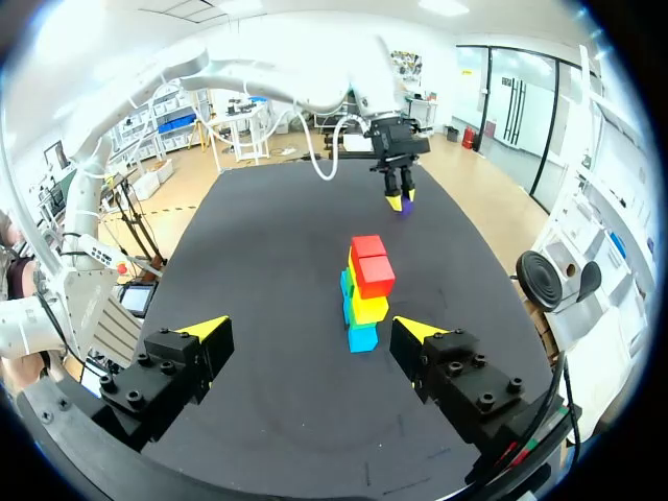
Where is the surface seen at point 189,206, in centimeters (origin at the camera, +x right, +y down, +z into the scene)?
(-135.6, -38.5, 198.8)

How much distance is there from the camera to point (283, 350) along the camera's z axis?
0.846 feet

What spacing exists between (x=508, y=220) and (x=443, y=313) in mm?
2371

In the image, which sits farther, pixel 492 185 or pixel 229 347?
pixel 492 185

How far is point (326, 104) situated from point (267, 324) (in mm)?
393

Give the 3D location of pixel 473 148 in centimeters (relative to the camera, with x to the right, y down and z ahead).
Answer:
(317.1, -195.7, 345.2)

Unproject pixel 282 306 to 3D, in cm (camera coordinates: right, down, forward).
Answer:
(-5.5, 9.2, 30.8)

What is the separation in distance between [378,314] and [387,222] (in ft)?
0.89

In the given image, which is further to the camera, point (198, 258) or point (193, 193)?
point (193, 193)

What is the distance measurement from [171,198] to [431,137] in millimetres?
4661

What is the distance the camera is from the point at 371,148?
2.38 m

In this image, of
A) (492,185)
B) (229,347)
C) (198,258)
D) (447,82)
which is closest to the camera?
(229,347)

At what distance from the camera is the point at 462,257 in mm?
365

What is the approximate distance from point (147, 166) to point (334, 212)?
15.385 feet

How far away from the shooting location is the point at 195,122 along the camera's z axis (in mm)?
3291

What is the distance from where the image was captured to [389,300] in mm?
310

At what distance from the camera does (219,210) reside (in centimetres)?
49.4

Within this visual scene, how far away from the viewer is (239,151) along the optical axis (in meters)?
2.75

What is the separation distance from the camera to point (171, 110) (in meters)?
3.01

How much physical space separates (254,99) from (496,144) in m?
4.40

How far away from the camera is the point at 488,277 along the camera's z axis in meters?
0.32

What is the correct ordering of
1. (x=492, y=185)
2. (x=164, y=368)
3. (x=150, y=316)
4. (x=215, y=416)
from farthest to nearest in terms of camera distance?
(x=492, y=185), (x=150, y=316), (x=215, y=416), (x=164, y=368)

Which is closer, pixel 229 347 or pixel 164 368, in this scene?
pixel 164 368
